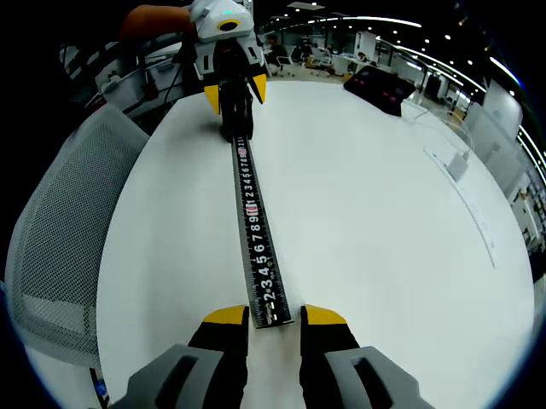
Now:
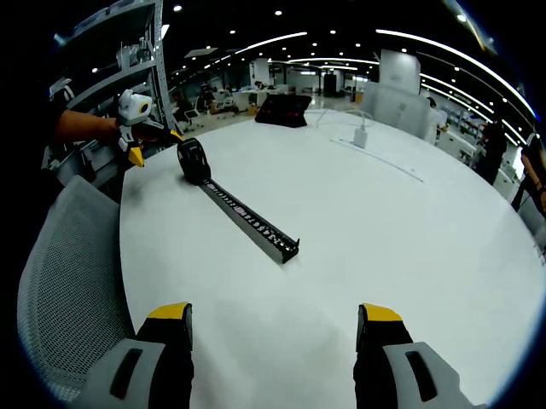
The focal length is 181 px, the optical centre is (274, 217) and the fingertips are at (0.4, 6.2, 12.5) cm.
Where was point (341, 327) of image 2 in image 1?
out of view
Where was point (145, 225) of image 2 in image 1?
[154, 179]
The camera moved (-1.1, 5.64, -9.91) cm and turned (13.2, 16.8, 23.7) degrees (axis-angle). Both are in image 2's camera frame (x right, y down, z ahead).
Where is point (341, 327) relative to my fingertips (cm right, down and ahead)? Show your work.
Same point in image 1: out of view, so can't triangulate
Estimated depth ≈ 13.8 cm
Right of the camera ≈ 6.2 cm
Down from the camera ≈ 10.3 cm
Offset = (right, down, depth) - fingertips = (6.2, 10.3, 13.8) - (0.4, 6.2, 12.5) = (5.8, 4.1, 1.3) cm
Between the fingers? no
